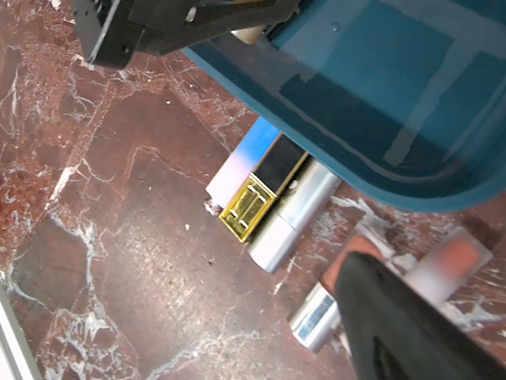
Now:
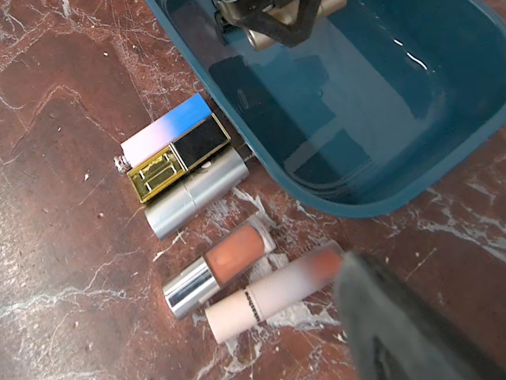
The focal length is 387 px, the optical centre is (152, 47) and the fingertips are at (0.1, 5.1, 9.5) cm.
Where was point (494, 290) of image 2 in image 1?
out of view
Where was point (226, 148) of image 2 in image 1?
[307, 161]
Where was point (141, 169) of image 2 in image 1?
[231, 208]
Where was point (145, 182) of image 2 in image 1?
[239, 219]
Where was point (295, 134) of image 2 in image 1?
[384, 122]
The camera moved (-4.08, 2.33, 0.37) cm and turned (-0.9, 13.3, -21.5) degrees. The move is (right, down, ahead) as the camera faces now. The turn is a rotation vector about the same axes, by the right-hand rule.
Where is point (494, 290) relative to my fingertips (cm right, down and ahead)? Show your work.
Match in image 1: out of view, so can't triangulate
Depth: about 23.0 cm
Right of the camera: about 20.4 cm
Down from the camera: about 13.5 cm
From the fingertips = (right, down, depth) - fingertips = (20.4, 13.5, 23.0) - (0.1, 5.1, 9.5) = (20.3, 8.4, 13.5) cm
If I closed now, would that point be between the fingertips? no
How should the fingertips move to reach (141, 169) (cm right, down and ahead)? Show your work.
Match in image 1: (231, 208)
Lens distortion: small, but non-square pixels can throw off triangulation
Depth: about 27.3 cm
Right of the camera: about -0.8 cm
Down from the camera: about 8.0 cm
From the fingertips = (right, down, depth) - fingertips = (-0.8, 8.0, 27.3) - (0.1, 5.1, 9.5) = (-0.9, 2.9, 17.8) cm
If I closed now, would that point be between the fingertips? no
